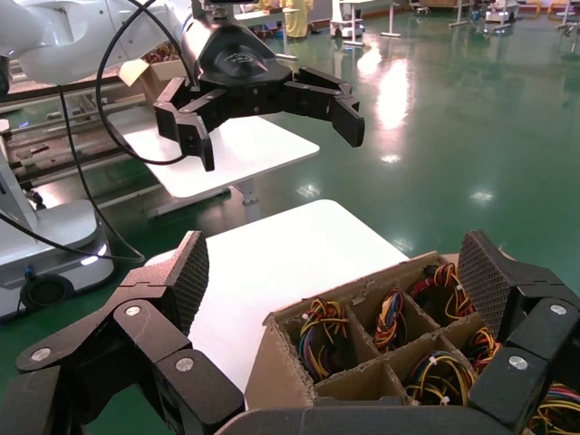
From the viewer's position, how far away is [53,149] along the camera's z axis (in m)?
2.266

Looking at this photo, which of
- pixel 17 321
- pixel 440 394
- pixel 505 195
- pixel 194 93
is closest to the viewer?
pixel 194 93

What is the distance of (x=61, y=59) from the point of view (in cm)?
50.9

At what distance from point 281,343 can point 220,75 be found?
281 millimetres

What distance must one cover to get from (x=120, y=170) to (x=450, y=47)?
14.003 feet

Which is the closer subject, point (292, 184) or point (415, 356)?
point (415, 356)

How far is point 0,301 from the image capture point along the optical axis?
158.8 cm

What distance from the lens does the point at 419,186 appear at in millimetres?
2266

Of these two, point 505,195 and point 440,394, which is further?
point 505,195

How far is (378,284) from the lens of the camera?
510mm

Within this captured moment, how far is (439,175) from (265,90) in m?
2.250

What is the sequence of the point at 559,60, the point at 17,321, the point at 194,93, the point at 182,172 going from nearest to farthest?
the point at 194,93
the point at 182,172
the point at 17,321
the point at 559,60

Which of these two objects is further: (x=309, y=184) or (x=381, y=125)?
(x=381, y=125)

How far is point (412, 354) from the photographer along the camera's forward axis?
1.405 ft

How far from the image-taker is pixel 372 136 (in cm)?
288.0

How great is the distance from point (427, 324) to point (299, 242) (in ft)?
1.881

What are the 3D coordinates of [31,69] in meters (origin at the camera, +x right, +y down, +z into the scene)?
(-0.332, -0.191, 0.520)

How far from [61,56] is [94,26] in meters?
0.060

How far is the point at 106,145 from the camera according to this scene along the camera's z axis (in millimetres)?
2255

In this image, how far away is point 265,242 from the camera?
1027mm

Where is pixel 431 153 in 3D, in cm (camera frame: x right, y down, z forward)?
(94.3, -42.4, 258.7)

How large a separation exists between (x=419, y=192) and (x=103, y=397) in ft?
7.436

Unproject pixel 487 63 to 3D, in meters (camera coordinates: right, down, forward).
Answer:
(2.136, -1.664, 4.182)
